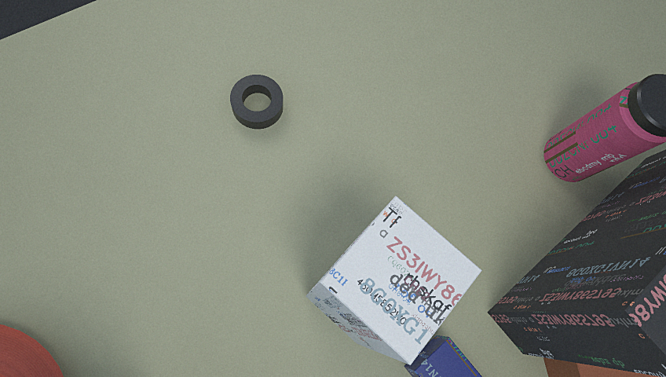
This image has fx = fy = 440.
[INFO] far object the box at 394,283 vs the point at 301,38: The point at 301,38
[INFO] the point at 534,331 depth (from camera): 399 mm
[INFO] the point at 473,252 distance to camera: 480 mm
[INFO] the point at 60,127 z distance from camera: 472 mm
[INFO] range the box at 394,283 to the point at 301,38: 365 mm
